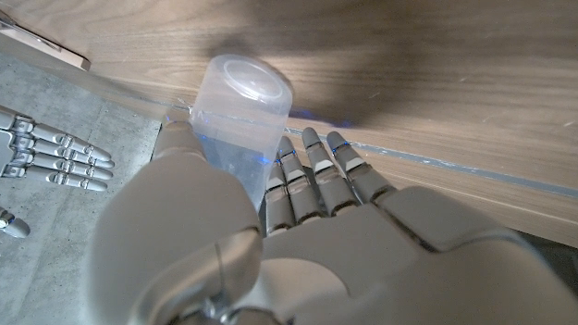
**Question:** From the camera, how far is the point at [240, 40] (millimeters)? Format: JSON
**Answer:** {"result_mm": 119}

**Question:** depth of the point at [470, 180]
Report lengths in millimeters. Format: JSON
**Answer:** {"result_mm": 210}

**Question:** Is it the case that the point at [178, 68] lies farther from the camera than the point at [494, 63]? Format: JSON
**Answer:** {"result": true}

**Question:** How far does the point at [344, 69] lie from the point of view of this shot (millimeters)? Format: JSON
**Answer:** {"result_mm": 113}

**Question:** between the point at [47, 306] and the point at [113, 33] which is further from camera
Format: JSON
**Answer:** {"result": "point at [47, 306]"}

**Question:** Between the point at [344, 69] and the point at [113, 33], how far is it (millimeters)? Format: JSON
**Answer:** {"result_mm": 193}

